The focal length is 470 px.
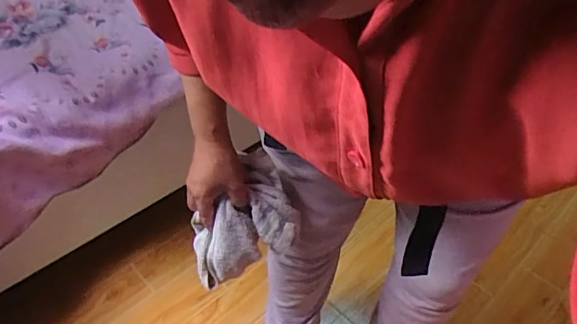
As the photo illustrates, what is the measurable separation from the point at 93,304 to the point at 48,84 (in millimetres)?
564

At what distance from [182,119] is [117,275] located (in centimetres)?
44.7

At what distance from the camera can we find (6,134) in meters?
0.801

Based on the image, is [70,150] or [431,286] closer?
[431,286]

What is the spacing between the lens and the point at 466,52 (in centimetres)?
21.6

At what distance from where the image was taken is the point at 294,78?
0.281m

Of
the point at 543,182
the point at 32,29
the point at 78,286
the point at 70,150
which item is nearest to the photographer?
the point at 543,182

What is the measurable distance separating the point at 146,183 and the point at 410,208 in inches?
30.15

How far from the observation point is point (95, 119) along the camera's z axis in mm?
906

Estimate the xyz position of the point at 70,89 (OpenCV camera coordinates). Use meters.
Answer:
(-0.413, -0.137, 0.896)

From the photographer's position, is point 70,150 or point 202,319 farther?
point 202,319

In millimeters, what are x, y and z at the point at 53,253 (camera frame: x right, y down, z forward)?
(-491, 191, 993)

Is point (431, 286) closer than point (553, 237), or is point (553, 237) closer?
point (431, 286)

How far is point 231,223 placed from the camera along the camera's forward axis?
2.028ft

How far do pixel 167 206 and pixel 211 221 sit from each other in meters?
0.771

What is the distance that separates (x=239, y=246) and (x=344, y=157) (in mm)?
356

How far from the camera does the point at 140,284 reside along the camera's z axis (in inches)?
46.79

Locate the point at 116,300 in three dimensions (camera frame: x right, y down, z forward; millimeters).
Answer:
(-419, 339, 1155)

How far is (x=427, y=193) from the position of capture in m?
0.314

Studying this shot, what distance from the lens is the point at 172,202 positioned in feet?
4.492

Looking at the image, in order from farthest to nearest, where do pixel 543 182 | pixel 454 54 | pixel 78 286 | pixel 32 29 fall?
pixel 78 286
pixel 32 29
pixel 543 182
pixel 454 54

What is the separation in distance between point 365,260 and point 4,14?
107.0 centimetres

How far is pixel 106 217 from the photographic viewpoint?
111.3 centimetres
